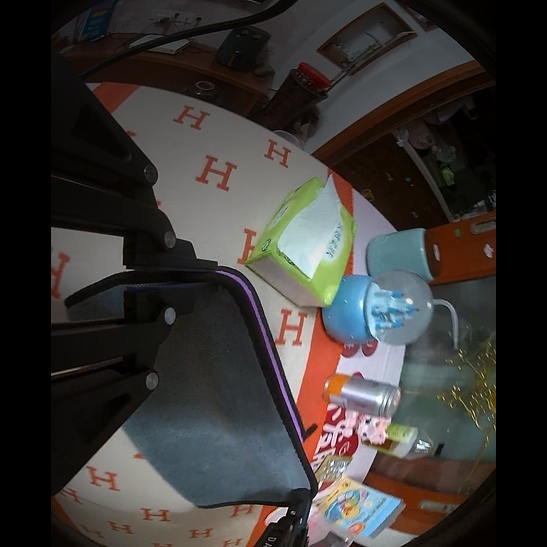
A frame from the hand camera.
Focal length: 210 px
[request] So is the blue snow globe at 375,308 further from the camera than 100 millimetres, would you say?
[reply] Yes.
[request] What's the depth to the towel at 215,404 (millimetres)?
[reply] 119
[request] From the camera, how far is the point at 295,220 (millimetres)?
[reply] 210
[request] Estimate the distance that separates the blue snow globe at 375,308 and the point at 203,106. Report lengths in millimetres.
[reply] 385
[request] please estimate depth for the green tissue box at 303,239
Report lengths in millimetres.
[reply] 211
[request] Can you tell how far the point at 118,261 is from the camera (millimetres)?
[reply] 175
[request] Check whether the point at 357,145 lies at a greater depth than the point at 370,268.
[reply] Yes.
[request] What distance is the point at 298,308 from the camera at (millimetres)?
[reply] 276
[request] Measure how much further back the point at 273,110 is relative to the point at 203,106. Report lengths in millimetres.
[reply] 730
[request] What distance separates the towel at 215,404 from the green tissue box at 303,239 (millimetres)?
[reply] 169
